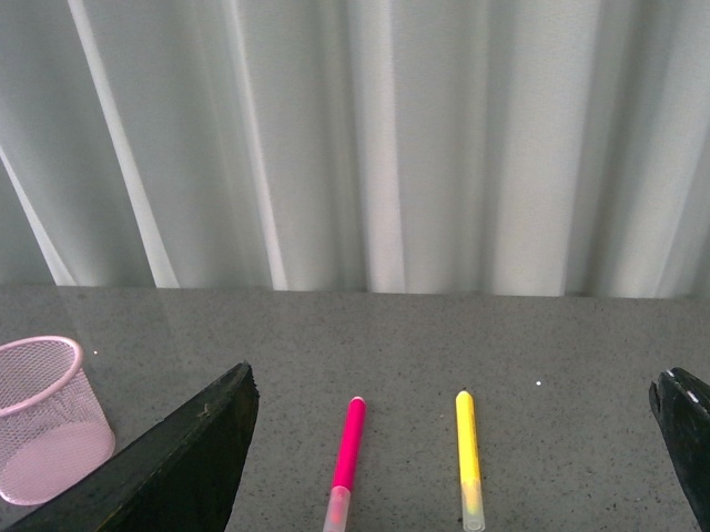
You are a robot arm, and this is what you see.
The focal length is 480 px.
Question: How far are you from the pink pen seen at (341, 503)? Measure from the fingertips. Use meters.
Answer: 0.309 m

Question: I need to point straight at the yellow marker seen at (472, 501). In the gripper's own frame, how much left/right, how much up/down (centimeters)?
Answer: Right: 3.8 cm; down: 26.0 cm

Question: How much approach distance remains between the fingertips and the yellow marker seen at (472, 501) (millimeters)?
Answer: 155 mm

